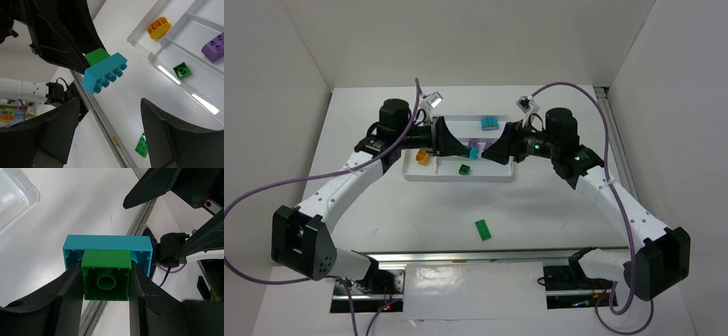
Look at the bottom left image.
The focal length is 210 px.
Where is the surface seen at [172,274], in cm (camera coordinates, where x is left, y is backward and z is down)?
(-22.4, -76.3, 8.5)

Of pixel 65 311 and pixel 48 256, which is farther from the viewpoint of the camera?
pixel 48 256

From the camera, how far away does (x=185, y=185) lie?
0.740 feet

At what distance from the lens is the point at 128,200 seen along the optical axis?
0.202 metres

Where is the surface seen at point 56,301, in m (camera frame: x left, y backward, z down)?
(0.022, -0.081, 0.019)

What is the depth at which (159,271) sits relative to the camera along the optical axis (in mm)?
697

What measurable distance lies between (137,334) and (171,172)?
183 mm

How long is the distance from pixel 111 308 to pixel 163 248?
207mm

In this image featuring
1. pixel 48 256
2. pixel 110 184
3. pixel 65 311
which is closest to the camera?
pixel 65 311

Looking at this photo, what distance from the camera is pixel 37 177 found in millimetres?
403

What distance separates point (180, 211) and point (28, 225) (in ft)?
1.986

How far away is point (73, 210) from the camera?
1.517ft

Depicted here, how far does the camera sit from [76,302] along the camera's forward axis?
0.120 m

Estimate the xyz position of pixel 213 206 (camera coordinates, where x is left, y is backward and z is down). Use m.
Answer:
(-0.109, -0.217, -0.049)

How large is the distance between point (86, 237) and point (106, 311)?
0.365 meters

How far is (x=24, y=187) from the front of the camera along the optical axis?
1.194ft

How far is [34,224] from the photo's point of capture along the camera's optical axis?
0.386m

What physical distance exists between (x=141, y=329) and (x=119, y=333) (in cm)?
47.4

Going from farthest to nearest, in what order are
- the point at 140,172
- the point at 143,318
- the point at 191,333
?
1. the point at 140,172
2. the point at 143,318
3. the point at 191,333

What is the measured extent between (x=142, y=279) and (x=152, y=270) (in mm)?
577

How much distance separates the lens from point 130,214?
2.061ft

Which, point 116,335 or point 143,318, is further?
point 116,335

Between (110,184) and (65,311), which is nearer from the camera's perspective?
(65,311)
